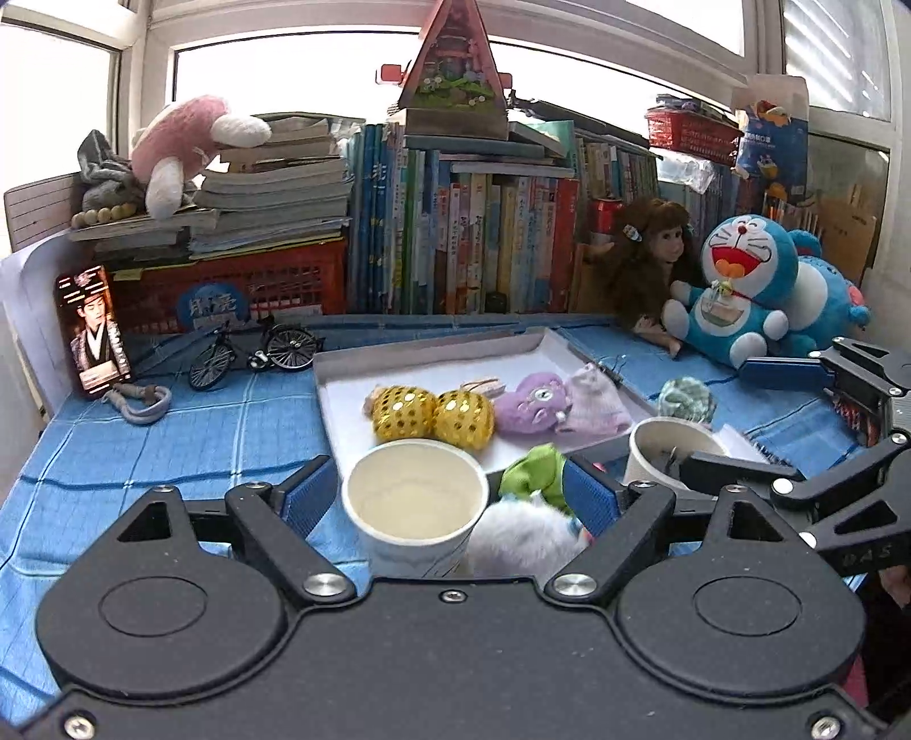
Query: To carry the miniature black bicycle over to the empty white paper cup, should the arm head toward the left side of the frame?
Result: No
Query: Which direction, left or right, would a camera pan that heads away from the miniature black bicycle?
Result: Right
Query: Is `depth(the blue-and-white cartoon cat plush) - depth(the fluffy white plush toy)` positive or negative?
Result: Positive
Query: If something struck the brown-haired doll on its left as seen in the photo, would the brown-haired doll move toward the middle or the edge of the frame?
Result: The edge
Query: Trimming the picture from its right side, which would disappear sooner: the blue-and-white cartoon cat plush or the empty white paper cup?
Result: The blue-and-white cartoon cat plush
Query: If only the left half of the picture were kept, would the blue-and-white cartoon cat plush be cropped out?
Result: Yes
